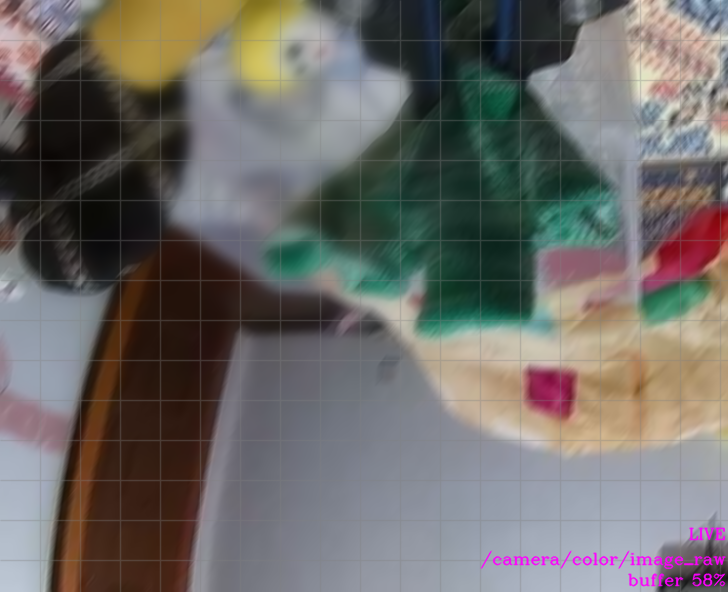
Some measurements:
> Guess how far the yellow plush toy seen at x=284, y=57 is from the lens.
The yellow plush toy seen at x=284, y=57 sits about 0.17 metres away.
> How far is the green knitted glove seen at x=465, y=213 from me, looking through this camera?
Maybe 0.09 metres.
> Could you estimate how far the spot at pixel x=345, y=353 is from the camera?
The depth is 2.21 metres.
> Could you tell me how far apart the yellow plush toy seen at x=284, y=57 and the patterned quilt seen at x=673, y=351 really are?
My estimate is 0.70 metres.
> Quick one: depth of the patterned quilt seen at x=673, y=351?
Maybe 0.66 metres.
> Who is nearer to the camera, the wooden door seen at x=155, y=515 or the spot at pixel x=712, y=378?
I'd say the spot at pixel x=712, y=378.
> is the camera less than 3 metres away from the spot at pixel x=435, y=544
Yes.
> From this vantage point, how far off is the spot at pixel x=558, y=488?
Looks like 1.49 metres.
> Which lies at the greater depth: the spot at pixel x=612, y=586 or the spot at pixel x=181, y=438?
It would be the spot at pixel x=181, y=438.
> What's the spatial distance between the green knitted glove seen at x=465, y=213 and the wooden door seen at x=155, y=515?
It comes to 2.31 metres.
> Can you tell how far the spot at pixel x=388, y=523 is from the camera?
1.77 metres or so.
